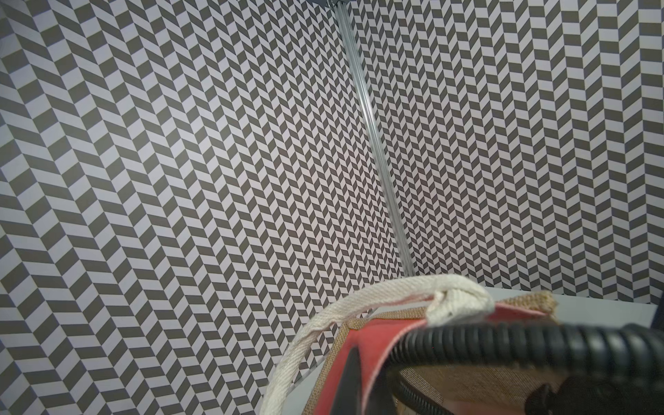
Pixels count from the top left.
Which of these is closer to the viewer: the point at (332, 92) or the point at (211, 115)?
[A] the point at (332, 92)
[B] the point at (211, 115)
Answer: [B] the point at (211, 115)
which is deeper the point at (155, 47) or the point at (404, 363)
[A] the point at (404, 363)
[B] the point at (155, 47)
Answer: [B] the point at (155, 47)
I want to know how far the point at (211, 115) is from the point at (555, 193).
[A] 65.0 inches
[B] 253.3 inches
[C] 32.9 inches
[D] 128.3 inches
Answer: [C] 32.9 inches
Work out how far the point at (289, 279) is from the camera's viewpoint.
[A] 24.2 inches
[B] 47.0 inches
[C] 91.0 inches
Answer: [A] 24.2 inches
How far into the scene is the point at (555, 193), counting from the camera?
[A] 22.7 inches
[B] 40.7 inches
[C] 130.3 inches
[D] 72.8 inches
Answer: [A] 22.7 inches
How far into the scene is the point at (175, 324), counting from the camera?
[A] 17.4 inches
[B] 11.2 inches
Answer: [A] 17.4 inches
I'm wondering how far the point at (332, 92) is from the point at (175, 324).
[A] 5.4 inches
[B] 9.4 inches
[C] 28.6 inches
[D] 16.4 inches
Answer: [C] 28.6 inches
